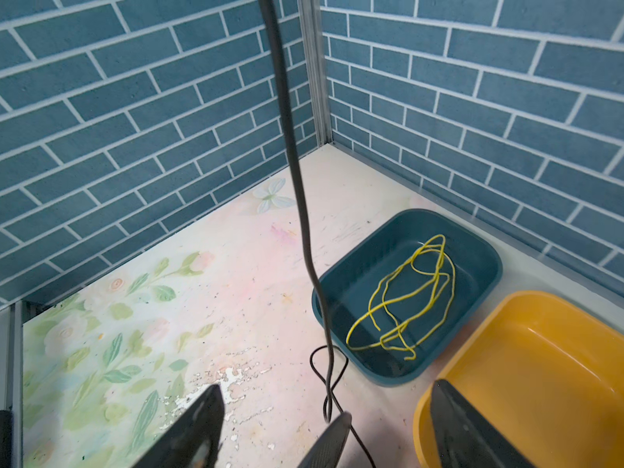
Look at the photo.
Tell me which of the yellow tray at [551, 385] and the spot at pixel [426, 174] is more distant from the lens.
the spot at pixel [426, 174]
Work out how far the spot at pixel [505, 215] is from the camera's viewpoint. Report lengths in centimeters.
45.0 cm
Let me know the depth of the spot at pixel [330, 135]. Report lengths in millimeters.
751 mm
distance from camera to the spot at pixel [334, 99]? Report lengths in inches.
26.3 in
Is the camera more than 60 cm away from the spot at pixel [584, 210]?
no
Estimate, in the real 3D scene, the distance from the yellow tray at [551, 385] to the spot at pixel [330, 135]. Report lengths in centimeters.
66.5 cm
